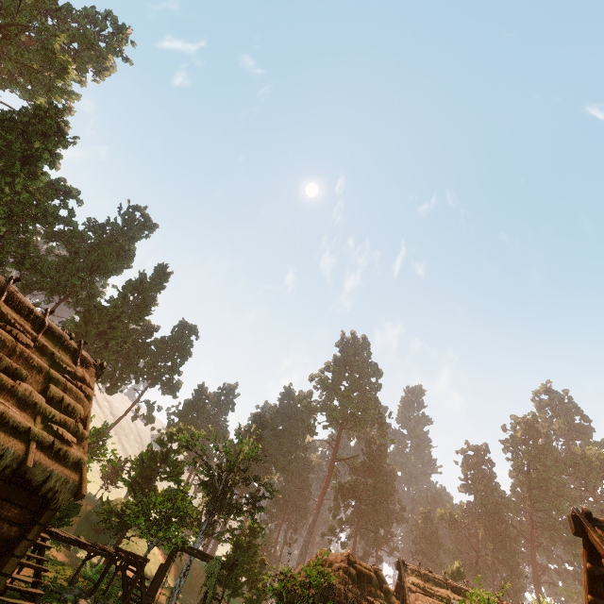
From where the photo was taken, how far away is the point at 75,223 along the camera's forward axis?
48281 mm

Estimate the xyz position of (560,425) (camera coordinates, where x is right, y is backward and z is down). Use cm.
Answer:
(5555, -6500, 2651)

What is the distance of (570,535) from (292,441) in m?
49.3

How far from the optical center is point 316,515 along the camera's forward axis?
53.0m

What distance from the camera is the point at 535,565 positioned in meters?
48.3

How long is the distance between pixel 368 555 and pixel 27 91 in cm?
8456

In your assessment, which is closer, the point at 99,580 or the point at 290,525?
the point at 99,580

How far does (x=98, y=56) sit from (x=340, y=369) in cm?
7275

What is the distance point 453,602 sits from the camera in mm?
21609

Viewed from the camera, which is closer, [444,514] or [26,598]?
[26,598]

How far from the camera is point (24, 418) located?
29.3 feet

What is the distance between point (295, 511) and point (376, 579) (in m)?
46.5

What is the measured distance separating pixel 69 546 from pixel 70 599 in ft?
66.6

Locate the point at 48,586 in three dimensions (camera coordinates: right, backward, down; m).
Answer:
(-10.23, -12.19, 11.48)

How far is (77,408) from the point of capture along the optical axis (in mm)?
11180

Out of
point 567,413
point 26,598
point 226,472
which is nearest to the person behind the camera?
point 26,598

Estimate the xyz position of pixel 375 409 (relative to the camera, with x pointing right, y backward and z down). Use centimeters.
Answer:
(1465, -6050, 2146)

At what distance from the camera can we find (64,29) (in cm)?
4469

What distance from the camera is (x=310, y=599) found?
17.4m

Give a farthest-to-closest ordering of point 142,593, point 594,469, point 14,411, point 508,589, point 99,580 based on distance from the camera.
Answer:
point 594,469
point 508,589
point 142,593
point 99,580
point 14,411

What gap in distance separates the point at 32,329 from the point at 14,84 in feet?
165

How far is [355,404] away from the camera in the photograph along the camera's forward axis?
197 feet

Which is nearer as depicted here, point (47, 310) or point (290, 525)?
point (47, 310)
